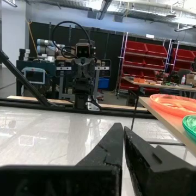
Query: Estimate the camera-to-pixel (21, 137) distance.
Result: Roughly 49.2 centimetres from the viewpoint.
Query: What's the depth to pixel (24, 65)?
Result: Its depth is about 254.4 centimetres.
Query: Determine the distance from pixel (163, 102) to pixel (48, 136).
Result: Roughly 33.2 centimetres.
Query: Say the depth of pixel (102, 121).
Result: The camera is 66.8 centimetres from pixel (102, 121).
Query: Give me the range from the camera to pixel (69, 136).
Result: Close to 53.1 centimetres.
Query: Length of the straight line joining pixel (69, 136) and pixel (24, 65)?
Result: 230.4 centimetres or so.
